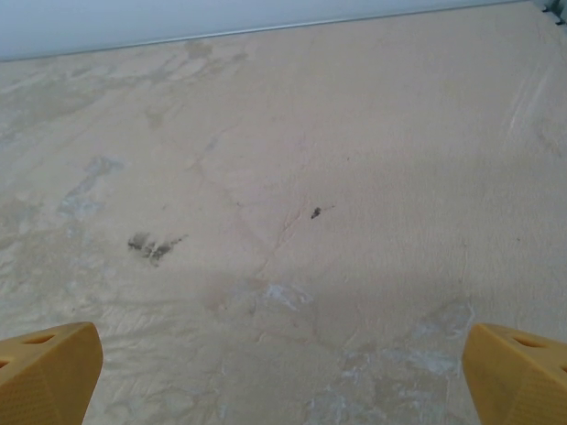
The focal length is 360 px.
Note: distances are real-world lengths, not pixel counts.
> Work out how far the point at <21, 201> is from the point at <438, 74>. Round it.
Around 33 cm, point to point.
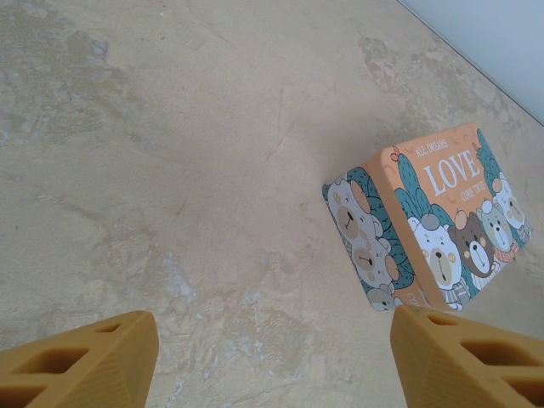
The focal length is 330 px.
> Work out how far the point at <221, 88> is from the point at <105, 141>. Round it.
Around 11 cm, point to point.
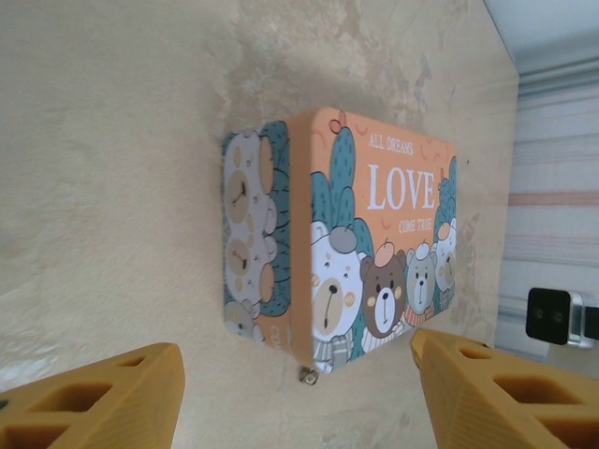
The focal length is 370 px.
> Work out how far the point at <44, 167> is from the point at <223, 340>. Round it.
Around 13 cm, point to point.
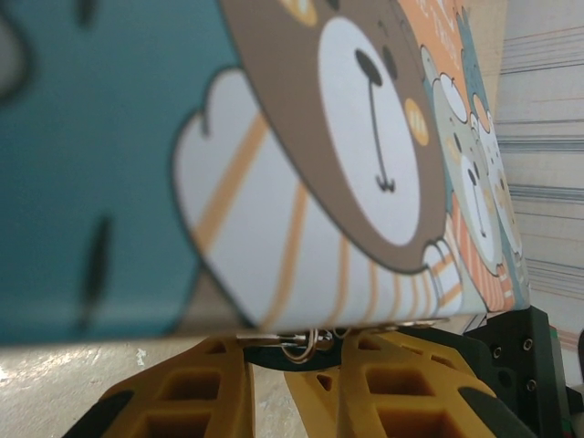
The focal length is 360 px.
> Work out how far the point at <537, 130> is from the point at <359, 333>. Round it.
Around 58 cm, point to point.
